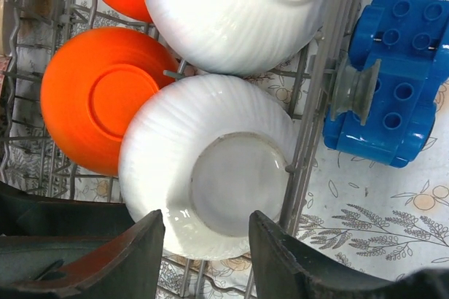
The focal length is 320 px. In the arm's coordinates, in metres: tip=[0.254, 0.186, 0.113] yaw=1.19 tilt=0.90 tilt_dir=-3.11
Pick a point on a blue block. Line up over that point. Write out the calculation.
Blue block: at (398, 73)
Going straight down, the gripper lands at: (212, 214)
Offset right in the image ≈ 0.082 m
Offset up in the image ≈ 0.074 m
Image right, in the arm's axes = (cos(yaw), sin(yaw)) = (cos(1.19), sin(1.19)) = (0.372, 0.928)
Image up, in the arm's axes = (-sin(yaw), cos(yaw)) = (-0.928, 0.372)
Move = offset right * image right + offset up * image up = 0.082 * (0.372, 0.928) + 0.074 * (-0.928, 0.372) = (-0.038, 0.104) m
Target = tip + move = (0.254, 0.186) + (-0.038, 0.104) = (0.216, 0.290) m
Length of the move = sqrt((-0.038)^2 + 0.104^2) = 0.111 m
Lined up to begin with (within 0.02 m)? 0.111 >= 0.02, so no
